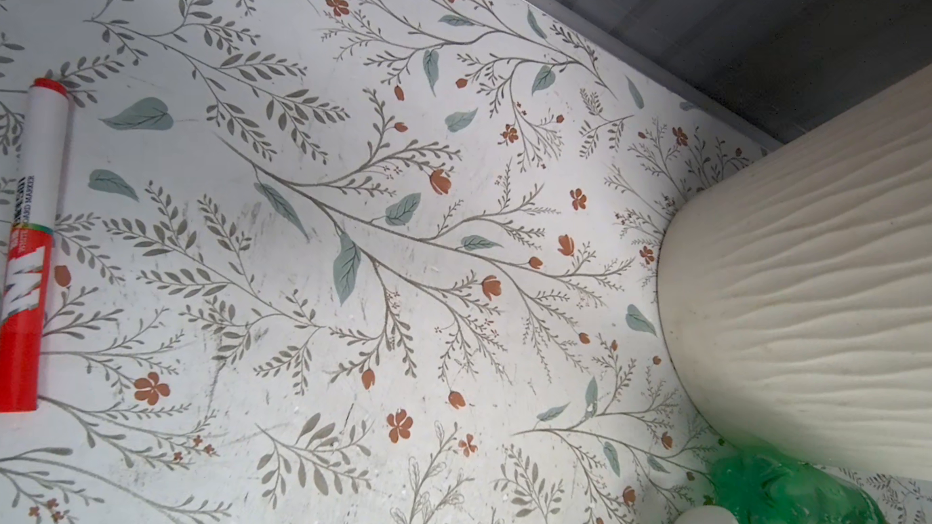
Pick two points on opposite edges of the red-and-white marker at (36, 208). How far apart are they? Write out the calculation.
Physical size ≈ 14.2 cm
Edge pixels: (12, 411), (52, 81)
Size in the image = √((52 - 12)² + (411 - 81)²) = 332 px
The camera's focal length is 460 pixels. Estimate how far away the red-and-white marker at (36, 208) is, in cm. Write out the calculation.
Distance from the camera = focal length × physical size / size in the image = 460 × 14.2 / 332 = 19.7 cm
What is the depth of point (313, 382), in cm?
24.9
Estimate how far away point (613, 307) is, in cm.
34.4
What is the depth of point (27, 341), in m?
0.195
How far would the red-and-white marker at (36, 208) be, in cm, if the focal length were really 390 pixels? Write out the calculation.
Distance from the camera = focal length × physical size / size in the image = 390 × 14.2 / 332 = 16.7 cm
